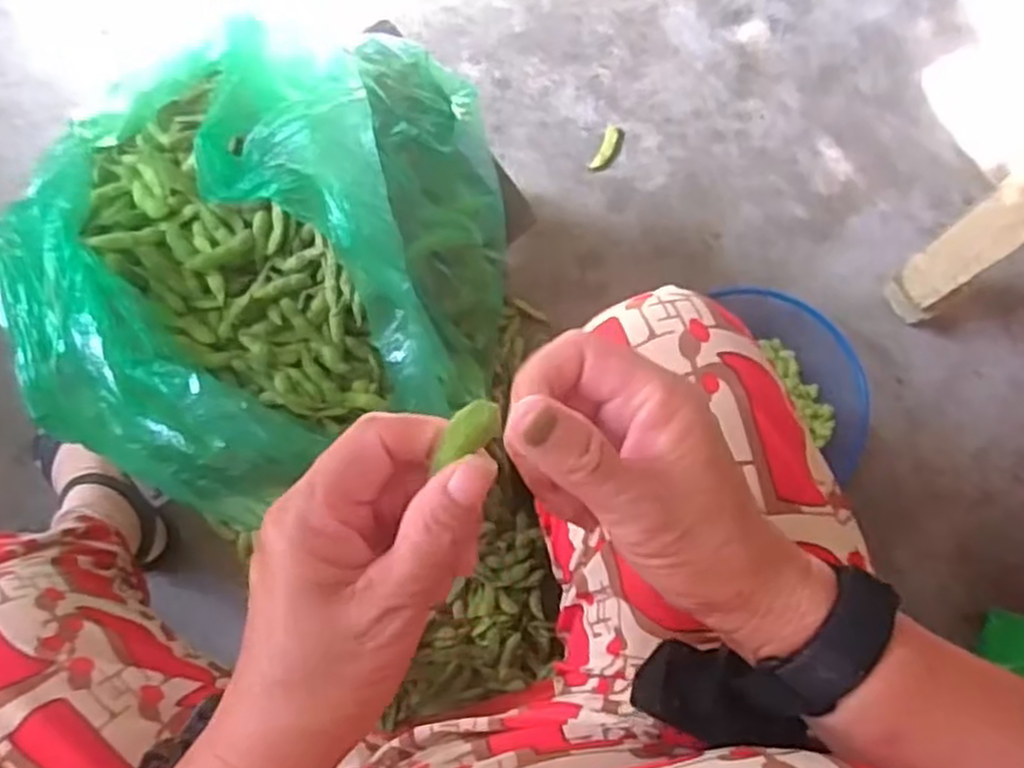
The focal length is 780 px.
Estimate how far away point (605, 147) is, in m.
0.916
